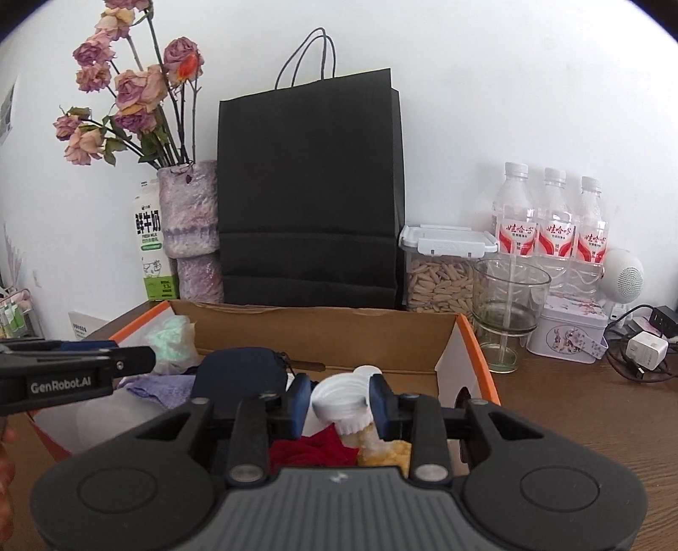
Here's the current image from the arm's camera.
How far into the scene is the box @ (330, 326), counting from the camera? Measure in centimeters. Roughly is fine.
About 32 cm.

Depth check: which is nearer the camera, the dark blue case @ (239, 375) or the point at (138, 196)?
The dark blue case @ (239, 375).

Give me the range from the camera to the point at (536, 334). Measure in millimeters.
About 330 mm.

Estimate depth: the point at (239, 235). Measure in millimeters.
About 423 mm.

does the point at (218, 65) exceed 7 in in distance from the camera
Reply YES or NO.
YES.

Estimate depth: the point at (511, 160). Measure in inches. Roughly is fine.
About 15 in.

